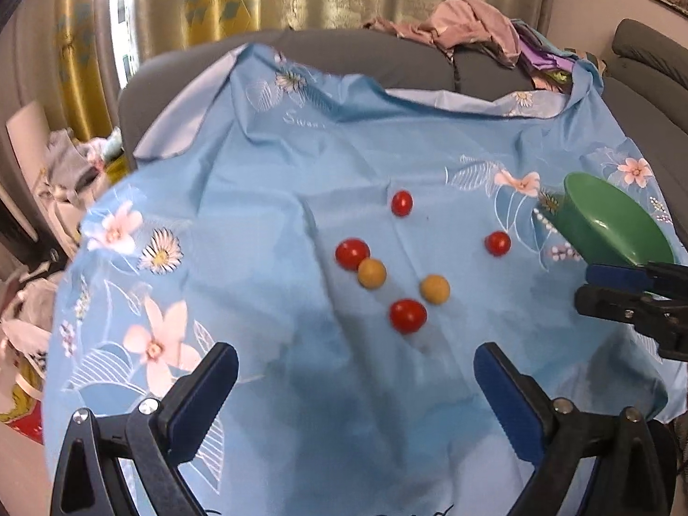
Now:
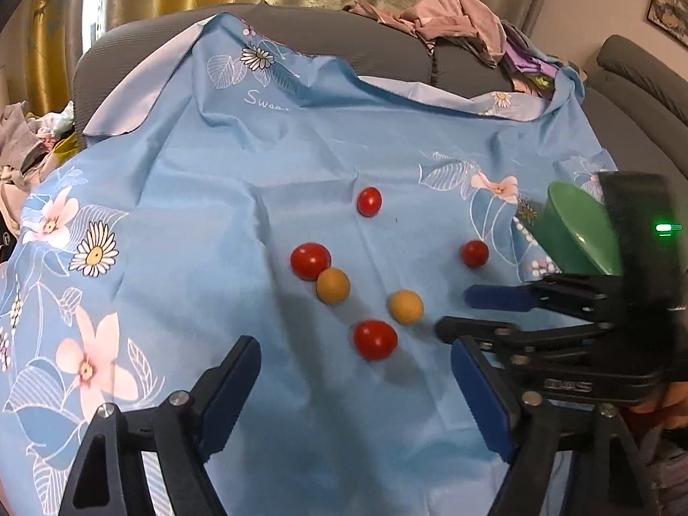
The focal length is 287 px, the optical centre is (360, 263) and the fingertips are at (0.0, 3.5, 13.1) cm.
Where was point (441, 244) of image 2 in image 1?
[468, 236]
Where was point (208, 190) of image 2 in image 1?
[260, 200]
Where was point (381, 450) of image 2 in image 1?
[411, 408]
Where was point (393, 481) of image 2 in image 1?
[421, 436]
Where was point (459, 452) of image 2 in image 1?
[481, 413]
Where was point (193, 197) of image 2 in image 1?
[246, 206]
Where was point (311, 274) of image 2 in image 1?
[353, 264]
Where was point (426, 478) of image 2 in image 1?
[448, 432]
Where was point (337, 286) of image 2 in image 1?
[375, 273]
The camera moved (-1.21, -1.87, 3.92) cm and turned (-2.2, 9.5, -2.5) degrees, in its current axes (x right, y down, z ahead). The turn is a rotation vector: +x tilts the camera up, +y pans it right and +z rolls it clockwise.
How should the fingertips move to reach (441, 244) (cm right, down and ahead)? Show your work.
In image 1: (468, 236)
Lens distortion: too large to triangulate
Depth by eye ≈ 29.0 cm
Right of the camera ≈ 8.4 cm
Down from the camera ≈ -2.0 cm
From the fingertips = (right, down, depth) - fingertips = (8.4, -2.0, 29.0) - (0.0, 3.5, 13.1) = (8.4, -5.5, 15.9) cm
Between the fingers? no
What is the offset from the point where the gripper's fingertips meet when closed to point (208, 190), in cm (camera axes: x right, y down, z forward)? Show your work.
In image 1: (260, 200)
Lens distortion: too large to triangulate
Depth by eye ≈ 23.0 cm
Right of the camera ≈ -13.9 cm
Down from the camera ≈ -6.7 cm
From the fingertips = (right, down, depth) - fingertips = (-13.9, -6.7, 23.0) - (0.0, 3.5, 13.1) = (-13.9, -10.2, 9.9) cm
Between the fingers? no
